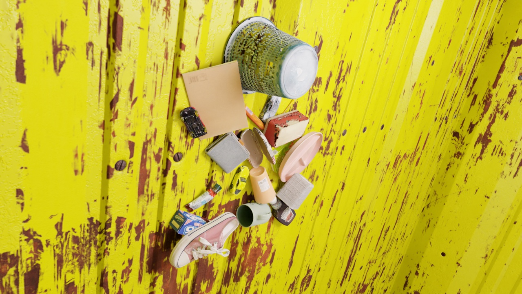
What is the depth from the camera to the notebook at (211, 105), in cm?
103.4
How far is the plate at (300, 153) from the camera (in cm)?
138.9
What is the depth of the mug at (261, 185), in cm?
131.0
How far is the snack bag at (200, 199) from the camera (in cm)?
116.4
